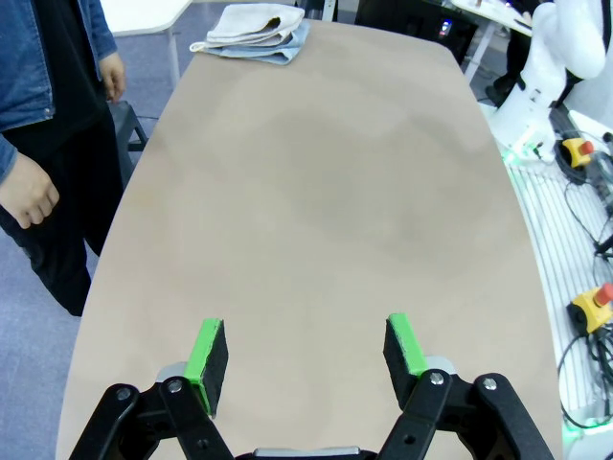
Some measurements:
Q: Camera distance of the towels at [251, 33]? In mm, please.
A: 628
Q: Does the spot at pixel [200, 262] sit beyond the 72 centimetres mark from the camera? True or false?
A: False.
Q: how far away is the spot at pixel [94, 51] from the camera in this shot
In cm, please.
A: 49.3
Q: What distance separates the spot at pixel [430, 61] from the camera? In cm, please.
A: 71.2
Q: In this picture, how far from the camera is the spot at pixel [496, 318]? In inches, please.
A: 15.3
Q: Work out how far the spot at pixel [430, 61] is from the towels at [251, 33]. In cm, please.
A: 41.6
